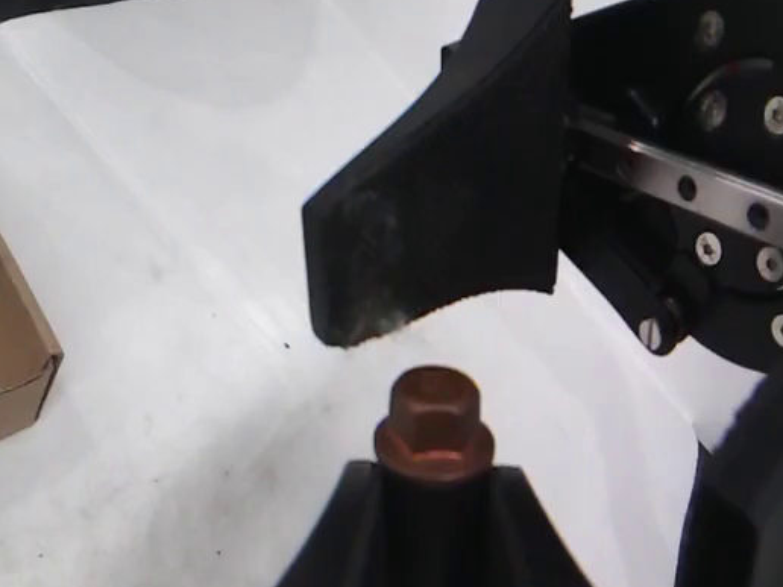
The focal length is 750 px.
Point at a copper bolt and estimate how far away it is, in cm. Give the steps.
Position in the image: (433, 437)
Endpoints: (434, 367), (434, 481)
Apparent size = 481 − 367 = 114 px
Actual size ≈ 1.7 cm
Distance = focal length × actual size / apparent size = 750 × 1.7 / 114 = 11.2 cm
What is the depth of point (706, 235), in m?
0.14
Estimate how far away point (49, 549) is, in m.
0.29
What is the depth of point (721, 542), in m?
0.08
